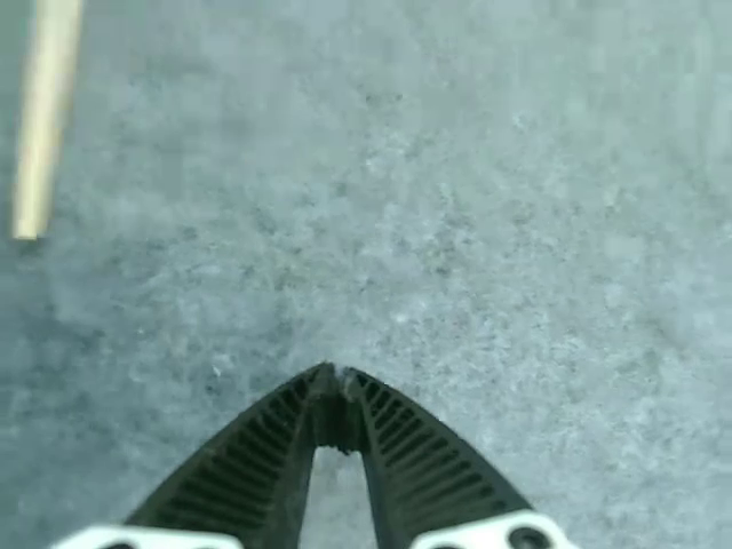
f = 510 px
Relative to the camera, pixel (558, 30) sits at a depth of 7 in.
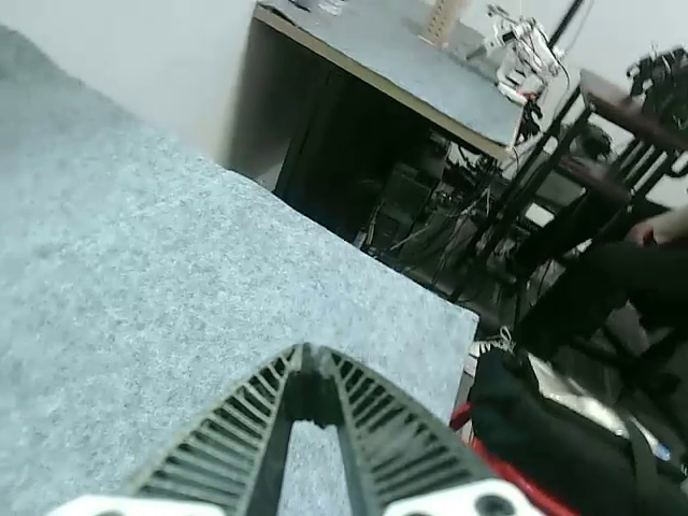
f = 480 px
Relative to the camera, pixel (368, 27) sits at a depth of 43 in.
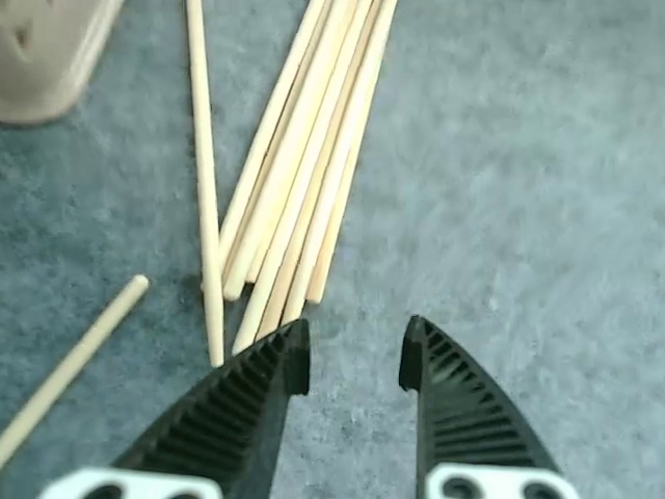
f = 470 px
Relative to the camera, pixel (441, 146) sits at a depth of 8 in.
